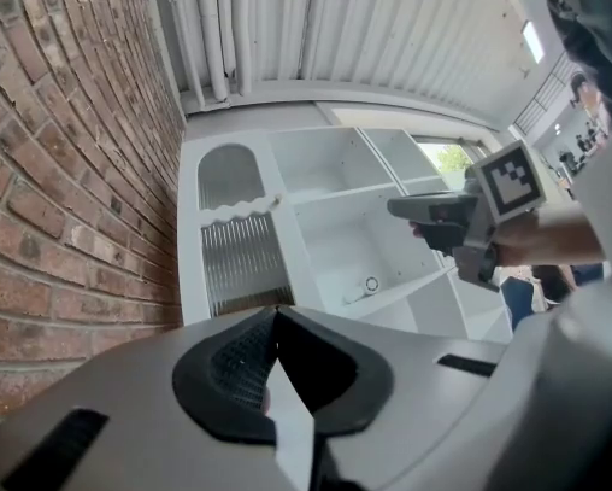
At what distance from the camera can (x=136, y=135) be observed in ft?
1.13

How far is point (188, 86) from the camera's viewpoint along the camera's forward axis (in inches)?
33.67

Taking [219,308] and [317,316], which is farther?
[219,308]

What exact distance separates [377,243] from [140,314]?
32.54 inches

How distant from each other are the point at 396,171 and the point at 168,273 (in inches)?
43.68

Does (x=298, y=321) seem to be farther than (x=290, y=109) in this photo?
No

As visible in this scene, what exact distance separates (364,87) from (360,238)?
1620 mm

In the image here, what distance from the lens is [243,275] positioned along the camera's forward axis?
0.57 metres

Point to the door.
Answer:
(243,258)

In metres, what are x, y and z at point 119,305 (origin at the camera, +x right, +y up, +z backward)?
(-0.368, -0.139, -0.252)

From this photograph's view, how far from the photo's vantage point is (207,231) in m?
0.42

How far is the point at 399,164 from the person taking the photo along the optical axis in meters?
0.84

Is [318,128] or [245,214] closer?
[245,214]

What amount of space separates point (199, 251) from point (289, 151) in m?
0.53

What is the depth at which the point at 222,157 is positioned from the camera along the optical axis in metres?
0.53

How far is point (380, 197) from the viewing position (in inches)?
24.74

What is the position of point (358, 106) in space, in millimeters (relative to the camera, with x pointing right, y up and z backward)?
(527, 1248, -1386)

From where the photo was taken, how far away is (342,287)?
0.67 metres
